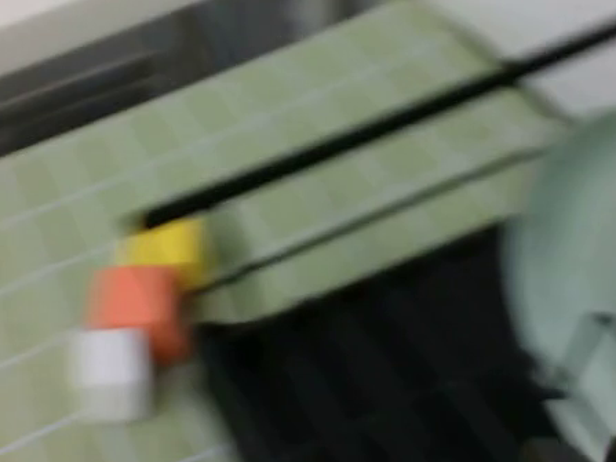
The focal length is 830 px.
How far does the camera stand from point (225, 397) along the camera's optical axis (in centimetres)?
35.9

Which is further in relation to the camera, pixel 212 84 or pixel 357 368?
pixel 212 84

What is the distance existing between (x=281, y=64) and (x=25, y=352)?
0.220 m

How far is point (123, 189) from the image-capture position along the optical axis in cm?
45.3

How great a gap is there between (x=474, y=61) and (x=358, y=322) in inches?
6.95

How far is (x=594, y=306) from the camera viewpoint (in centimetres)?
33.0

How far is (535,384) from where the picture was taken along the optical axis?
34.4 centimetres

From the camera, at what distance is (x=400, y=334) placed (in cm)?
37.0

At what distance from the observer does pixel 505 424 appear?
0.336 metres

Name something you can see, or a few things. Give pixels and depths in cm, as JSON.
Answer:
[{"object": "plate", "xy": [609, 243], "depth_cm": 31.6}, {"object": "rack floor", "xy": [398, 381], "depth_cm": 35.4}]

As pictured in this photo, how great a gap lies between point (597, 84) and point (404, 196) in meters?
0.119

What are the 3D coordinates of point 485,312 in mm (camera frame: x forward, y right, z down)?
(369, 77, 36)

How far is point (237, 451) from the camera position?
0.352 metres

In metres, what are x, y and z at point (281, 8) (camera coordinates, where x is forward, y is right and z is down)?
(0.731, -0.023, -0.190)

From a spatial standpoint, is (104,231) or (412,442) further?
(104,231)

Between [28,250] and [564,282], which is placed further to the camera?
[28,250]

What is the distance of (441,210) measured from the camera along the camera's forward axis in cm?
43.2

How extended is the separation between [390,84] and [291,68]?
60 mm
